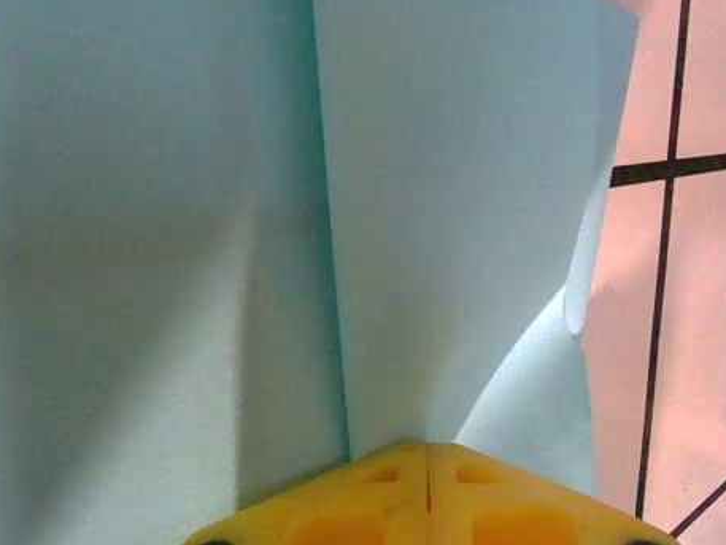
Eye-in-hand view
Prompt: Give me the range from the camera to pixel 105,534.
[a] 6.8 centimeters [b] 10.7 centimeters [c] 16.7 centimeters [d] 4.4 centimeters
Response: a

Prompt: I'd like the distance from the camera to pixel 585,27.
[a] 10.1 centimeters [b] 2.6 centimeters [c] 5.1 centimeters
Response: a

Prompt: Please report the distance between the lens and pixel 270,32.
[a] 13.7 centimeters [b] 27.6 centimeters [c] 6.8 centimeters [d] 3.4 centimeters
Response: c

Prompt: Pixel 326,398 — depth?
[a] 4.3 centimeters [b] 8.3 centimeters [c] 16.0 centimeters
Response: b

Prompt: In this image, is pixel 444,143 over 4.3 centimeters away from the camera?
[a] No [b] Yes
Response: b

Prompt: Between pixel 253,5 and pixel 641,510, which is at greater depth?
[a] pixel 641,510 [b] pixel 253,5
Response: a

